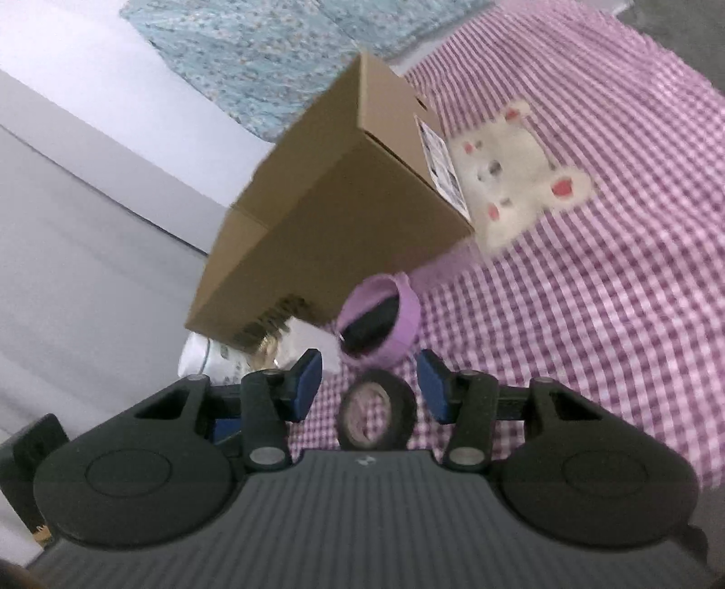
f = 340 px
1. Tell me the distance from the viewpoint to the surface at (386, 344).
Roughly 21.6 centimetres from the viewpoint.
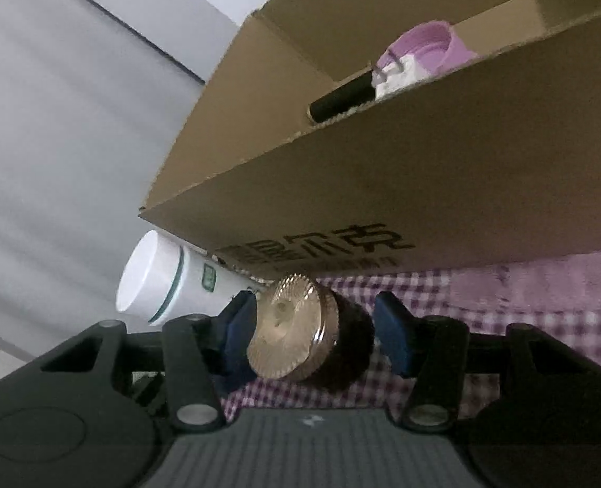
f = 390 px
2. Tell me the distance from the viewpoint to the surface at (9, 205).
Roughly 88.2 centimetres from the viewpoint.
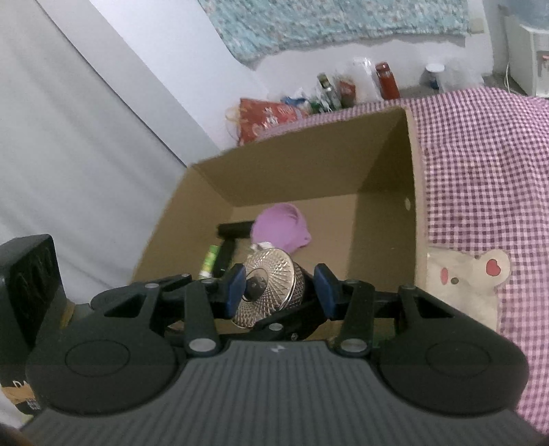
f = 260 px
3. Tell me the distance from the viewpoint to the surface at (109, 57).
Roughly 74.2 centimetres from the viewpoint.
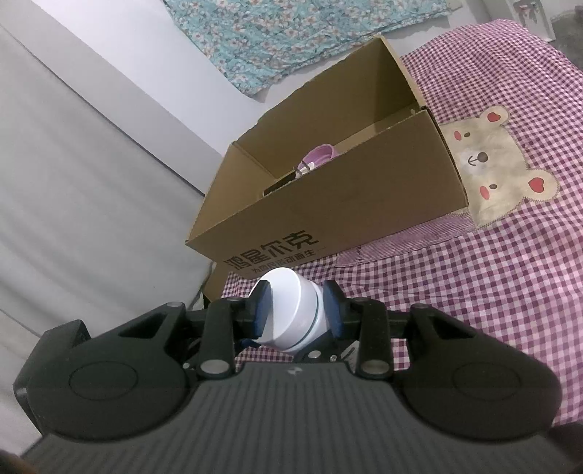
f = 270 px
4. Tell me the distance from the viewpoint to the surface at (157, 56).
Roughly 97.6 centimetres from the viewpoint.
